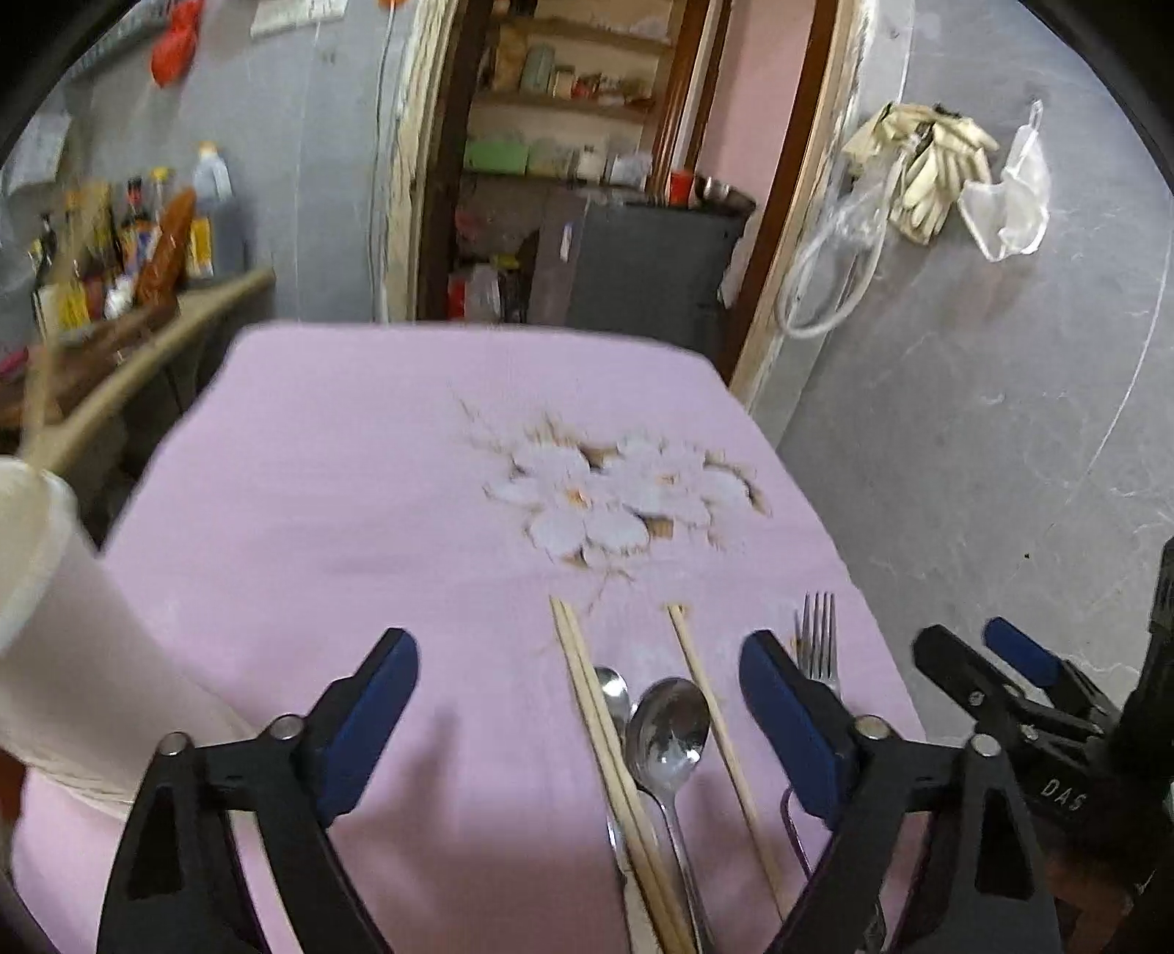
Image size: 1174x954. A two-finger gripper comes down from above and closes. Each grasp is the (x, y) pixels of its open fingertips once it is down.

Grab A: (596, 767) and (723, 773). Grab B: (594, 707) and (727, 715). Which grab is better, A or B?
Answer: B

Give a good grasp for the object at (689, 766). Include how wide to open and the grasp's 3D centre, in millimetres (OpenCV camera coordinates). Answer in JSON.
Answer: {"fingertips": [[584, 741], [737, 729]], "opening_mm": 65, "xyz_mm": [33, 88, 159]}

